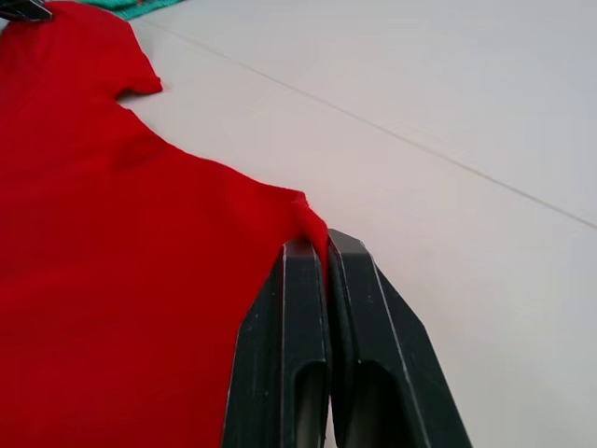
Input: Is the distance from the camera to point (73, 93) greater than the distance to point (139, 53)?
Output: no
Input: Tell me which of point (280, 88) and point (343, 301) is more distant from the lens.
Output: point (280, 88)
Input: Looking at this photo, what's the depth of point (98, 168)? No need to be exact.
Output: 9 inches
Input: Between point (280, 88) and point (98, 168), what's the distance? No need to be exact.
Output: 6 inches
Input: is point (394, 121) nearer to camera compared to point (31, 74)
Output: yes
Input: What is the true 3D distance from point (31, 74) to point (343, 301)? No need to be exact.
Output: 14 inches
